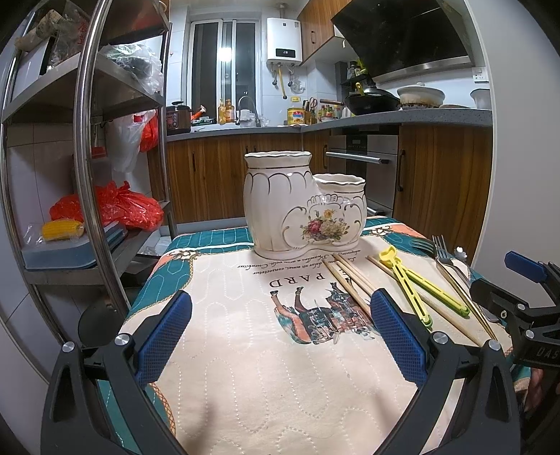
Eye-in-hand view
Estimate how far from the lens the wok seen at (372, 100) is. (in inches) Return JSON.
Answer: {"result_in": 39.8}
How big is the depth gap between pixel (191, 83) and pixel (312, 244)? (in inches) Return JSON.
Answer: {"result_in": 59.2}
What's the depth of the counter seen at (408, 116) in this frame? (in inches) Return JSON.
Answer: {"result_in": 22.2}
How far do you reckon the counter seen at (408, 116) is from the wok seen at (372, 100)? (in inches) Return JSON.
Answer: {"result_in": 22.7}
Between pixel (421, 117) and pixel (135, 262), how much farther out is the latter? (in inches) Return JSON.
Answer: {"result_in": 10.4}
